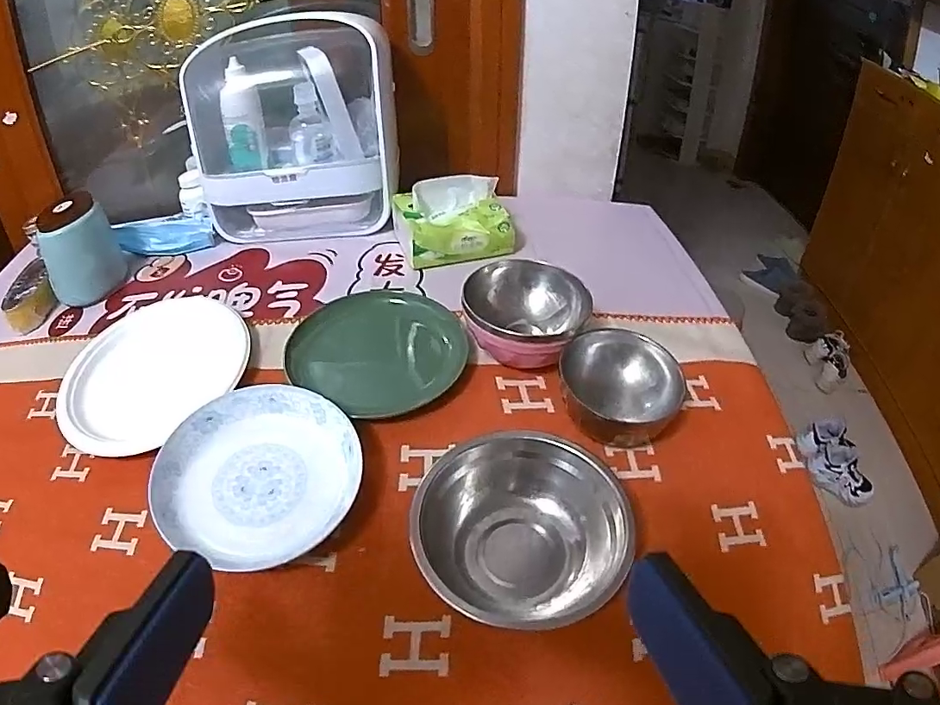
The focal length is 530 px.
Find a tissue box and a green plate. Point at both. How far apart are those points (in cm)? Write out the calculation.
Tissue box: pixel (479, 233), depth ≈ 59.9 cm
Green plate: pixel (383, 354), depth ≈ 51.7 cm
Difference across the image ≈ 18.6 cm
Depth difference = 59.9 − 51.7 = 8.2 cm
Distance = √(difference across the image² + depth difference²) = √(18.6² + 8.2²) = 20.3 cm
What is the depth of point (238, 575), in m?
0.371
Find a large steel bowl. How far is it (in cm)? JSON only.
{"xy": [522, 529], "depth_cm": 38.5}
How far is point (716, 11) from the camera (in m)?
2.013
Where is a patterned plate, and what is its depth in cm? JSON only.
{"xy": [258, 475], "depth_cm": 42.4}
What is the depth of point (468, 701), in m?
0.307
